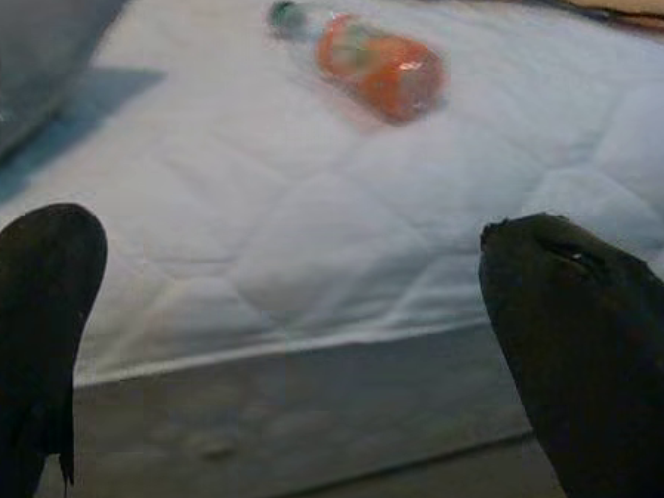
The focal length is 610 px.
The real width of the bottle near <364, 64> is roughly 5.7 cm.
Seen from the camera, the bottle near <364, 64> lies at a depth of 47.7 cm.
